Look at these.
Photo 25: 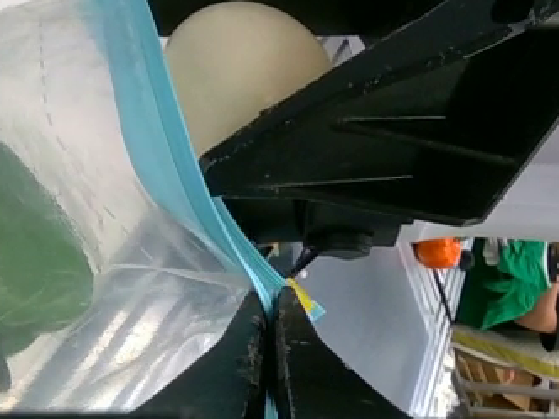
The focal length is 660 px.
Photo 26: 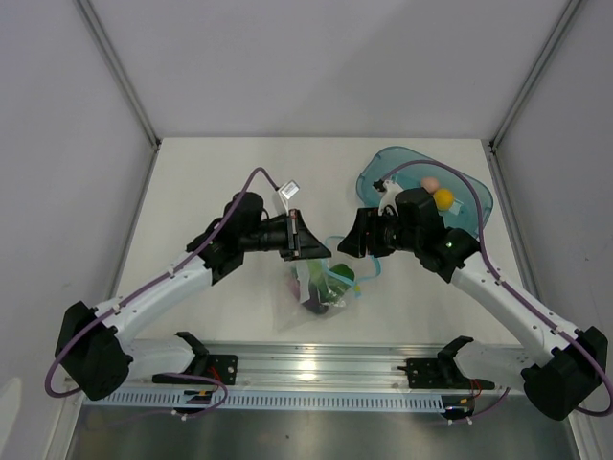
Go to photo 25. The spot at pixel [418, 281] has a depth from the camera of 96 centimeters.
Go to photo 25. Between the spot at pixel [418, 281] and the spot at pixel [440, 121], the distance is 82 centimeters.
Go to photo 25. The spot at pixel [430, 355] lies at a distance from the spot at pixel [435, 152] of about 88 centimeters.
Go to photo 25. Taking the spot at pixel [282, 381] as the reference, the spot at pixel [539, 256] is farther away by 136 centimeters.
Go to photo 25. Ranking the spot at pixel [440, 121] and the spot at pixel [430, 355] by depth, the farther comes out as the spot at pixel [430, 355].
